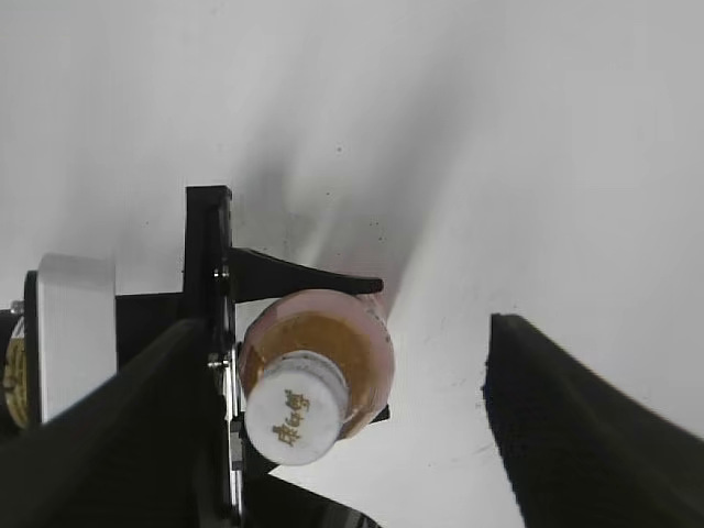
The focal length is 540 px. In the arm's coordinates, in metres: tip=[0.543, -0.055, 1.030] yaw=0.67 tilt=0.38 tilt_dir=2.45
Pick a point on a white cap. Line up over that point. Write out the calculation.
White cap: pixel (297, 402)
Going straight down, the gripper lands at: (367, 284)
Error right in the picture ≈ -0.018 m
Error up in the picture ≈ -0.023 m
Picture right, in the arm's axes = (cos(yaw), sin(yaw)) = (cos(0.67), sin(0.67)) = (0.784, 0.621)
Picture up, in the arm's axes = (-sin(yaw), cos(yaw)) = (-0.621, 0.784)
Move = error right * picture right + error up * picture up = -0.018 * (0.784, 0.621) + (-0.023) * (-0.621, 0.784) = (0.000, -0.029) m
Target = tip + move = (0.543, -0.055) + (0.000, -0.029) = (0.543, -0.084) m
Length of the move = sqrt(0.000^2 + (-0.029)^2) = 0.029 m
Lined up already (within 0.02 m)? 0.029 >= 0.02, so no
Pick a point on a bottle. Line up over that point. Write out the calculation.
Bottle: pixel (316, 358)
Going straight down, the gripper lands at: (367, 284)
Error right in the picture ≈ -0.014 m
Error up in the picture ≈ -0.014 m
Picture right, in the arm's axes = (cos(yaw), sin(yaw)) = (cos(0.67), sin(0.67)) = (0.784, 0.621)
Picture up, in the arm's axes = (-sin(yaw), cos(yaw)) = (-0.621, 0.784)
Move = error right * picture right + error up * picture up = -0.014 * (0.784, 0.621) + (-0.014) * (-0.621, 0.784) = (-0.002, -0.020) m
Target = tip + move = (0.543, -0.055) + (-0.002, -0.020) = (0.541, -0.075) m
Length of the move = sqrt((-0.002)^2 + (-0.020)^2) = 0.02010 m
Lined up already (within 0.02 m)? 0.02010 >= 0.02, so no
